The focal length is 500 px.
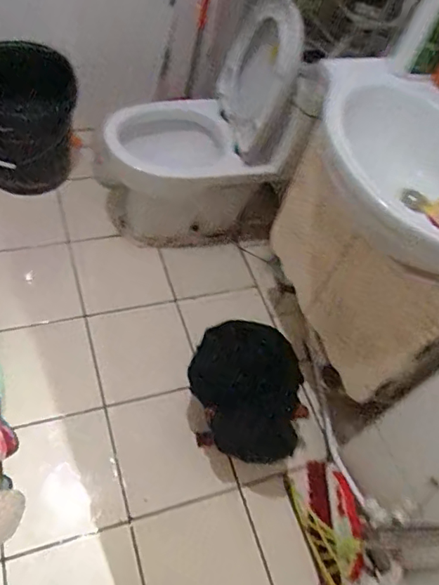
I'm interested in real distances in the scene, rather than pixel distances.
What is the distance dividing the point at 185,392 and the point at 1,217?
993mm

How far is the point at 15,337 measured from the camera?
5.288 ft

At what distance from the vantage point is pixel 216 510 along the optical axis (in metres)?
1.439

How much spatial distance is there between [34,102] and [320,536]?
1765 mm

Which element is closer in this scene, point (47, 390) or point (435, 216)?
point (435, 216)

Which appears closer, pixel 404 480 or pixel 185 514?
pixel 404 480

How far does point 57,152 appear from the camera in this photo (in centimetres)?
191.9

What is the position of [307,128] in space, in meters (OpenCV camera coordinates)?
(0.253, -0.477, 1.450)

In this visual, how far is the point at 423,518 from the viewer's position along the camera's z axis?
1.190 meters

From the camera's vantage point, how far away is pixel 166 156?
5.092 feet

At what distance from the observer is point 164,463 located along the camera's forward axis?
58.69 inches

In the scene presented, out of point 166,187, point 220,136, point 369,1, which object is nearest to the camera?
point 369,1

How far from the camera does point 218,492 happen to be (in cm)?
145.2

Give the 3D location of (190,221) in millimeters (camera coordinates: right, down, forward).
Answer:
(-111, -270, 1888)

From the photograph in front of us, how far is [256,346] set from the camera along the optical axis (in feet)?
4.901

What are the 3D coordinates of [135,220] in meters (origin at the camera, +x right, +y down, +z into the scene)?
(-0.322, -0.276, 1.897)

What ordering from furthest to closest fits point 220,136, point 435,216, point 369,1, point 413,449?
point 220,136 → point 369,1 → point 413,449 → point 435,216

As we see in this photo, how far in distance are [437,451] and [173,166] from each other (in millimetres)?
1027

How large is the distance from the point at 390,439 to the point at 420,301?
0.414 meters

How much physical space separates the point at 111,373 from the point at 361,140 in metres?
1.010

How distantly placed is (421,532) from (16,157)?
1.748 m

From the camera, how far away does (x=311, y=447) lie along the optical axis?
1.469m

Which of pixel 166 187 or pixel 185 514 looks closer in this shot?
pixel 185 514
